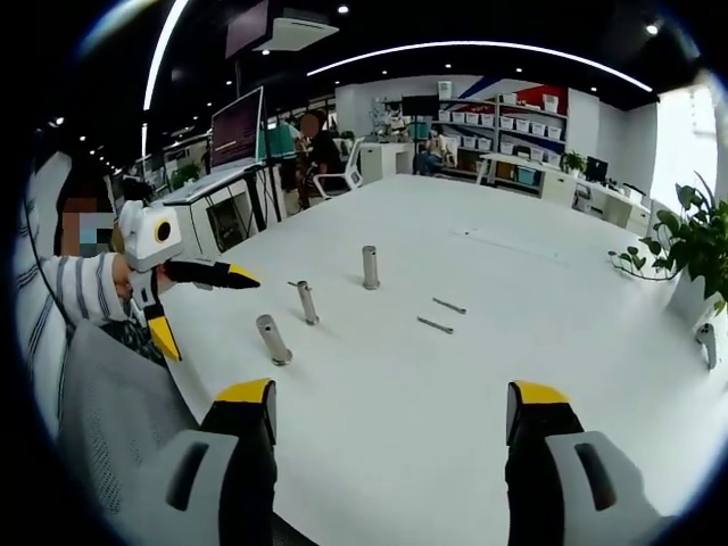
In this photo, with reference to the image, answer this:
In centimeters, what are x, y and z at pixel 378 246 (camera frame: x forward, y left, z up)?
(48.1, 0.6, 6.3)

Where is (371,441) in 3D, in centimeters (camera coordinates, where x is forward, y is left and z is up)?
(17.9, 0.9, -14.7)

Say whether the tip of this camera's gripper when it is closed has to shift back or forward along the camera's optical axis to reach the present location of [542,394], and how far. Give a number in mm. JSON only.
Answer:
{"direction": "back", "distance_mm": 43}

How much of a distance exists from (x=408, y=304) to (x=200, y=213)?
1.83 metres

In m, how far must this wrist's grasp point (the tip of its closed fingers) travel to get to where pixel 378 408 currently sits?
0.10

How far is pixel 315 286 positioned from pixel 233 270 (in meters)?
0.14

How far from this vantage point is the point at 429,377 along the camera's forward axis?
0.24 m

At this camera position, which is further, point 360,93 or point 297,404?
point 360,93

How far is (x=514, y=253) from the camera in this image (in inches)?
17.61

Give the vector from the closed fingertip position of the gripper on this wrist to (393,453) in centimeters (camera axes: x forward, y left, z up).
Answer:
(4.3, -0.6, -9.1)

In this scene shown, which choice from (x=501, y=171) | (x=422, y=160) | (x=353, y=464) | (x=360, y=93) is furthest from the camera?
(x=360, y=93)

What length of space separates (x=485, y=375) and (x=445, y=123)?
5570 mm

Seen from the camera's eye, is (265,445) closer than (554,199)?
Yes

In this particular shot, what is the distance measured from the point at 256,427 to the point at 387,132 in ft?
16.53

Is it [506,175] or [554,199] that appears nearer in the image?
[554,199]

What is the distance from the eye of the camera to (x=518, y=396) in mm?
87

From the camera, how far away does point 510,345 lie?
261 millimetres

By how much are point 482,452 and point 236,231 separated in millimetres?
2575

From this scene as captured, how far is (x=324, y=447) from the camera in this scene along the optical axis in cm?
17.2

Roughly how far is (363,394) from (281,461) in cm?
10.9

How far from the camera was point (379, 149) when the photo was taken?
10.166ft

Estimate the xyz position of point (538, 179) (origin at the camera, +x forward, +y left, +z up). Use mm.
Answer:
(3679, -3071, 1919)

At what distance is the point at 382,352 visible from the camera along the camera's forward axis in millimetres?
267

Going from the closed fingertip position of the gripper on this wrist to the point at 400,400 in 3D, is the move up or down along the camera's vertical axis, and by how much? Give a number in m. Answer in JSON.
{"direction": "down", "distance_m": 0.059}

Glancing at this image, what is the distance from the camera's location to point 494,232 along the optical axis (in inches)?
20.98

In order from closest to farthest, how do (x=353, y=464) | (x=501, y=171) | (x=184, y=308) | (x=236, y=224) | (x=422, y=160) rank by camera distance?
(x=353, y=464)
(x=184, y=308)
(x=236, y=224)
(x=422, y=160)
(x=501, y=171)

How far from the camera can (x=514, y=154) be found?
12.777ft
